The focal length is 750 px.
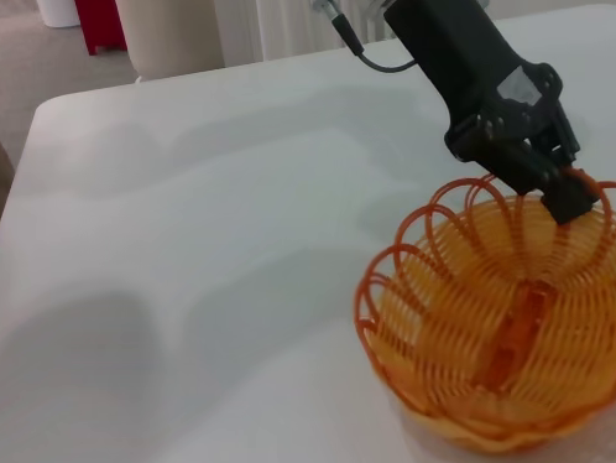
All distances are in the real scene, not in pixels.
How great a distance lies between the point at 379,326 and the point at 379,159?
204 mm

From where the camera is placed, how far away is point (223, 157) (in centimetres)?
56.2

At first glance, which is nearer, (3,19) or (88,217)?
(88,217)

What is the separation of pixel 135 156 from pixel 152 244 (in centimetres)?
13.7

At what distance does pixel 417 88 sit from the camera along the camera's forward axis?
630 mm

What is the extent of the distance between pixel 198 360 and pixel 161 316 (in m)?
0.05

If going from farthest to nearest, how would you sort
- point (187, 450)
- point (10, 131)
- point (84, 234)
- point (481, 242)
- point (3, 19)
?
point (3, 19), point (10, 131), point (84, 234), point (481, 242), point (187, 450)

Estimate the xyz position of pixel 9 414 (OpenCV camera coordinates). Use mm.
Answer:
(-140, 85, 357)

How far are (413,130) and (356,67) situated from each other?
152mm

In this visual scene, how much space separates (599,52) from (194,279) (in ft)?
1.41

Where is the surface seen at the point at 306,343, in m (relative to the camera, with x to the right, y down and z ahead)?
(-0.001, 0.056, 0.373)

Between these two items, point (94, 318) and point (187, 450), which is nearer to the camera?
point (187, 450)

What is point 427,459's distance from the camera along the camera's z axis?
304 mm

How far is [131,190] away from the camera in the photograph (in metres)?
0.54

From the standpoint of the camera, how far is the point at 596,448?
300mm

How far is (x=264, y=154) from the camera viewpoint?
0.56 meters

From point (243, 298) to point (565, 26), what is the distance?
0.48 metres

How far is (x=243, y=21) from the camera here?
1803 mm

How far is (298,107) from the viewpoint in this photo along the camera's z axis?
0.63 metres

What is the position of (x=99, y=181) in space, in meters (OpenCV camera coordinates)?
(-0.153, -0.037, 0.552)

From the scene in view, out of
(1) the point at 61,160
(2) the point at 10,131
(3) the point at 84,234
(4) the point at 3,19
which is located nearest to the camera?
(3) the point at 84,234

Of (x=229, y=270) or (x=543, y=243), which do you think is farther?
(x=229, y=270)

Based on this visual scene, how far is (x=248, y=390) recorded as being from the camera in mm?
350
